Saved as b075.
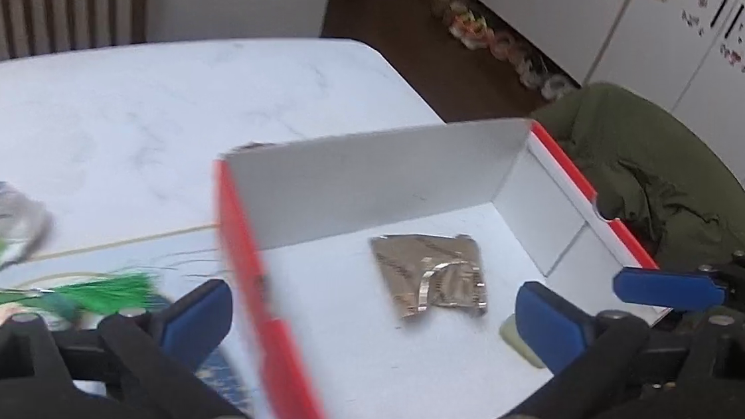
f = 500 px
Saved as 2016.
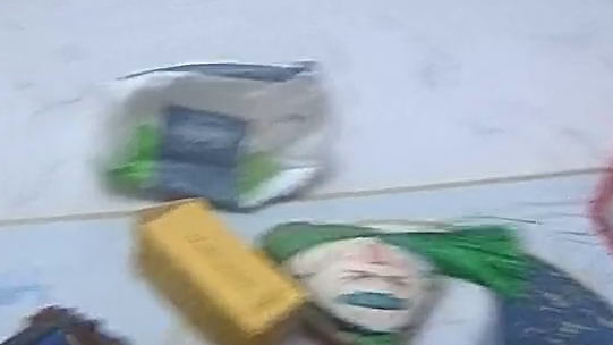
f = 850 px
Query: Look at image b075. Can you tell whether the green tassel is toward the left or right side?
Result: Left.
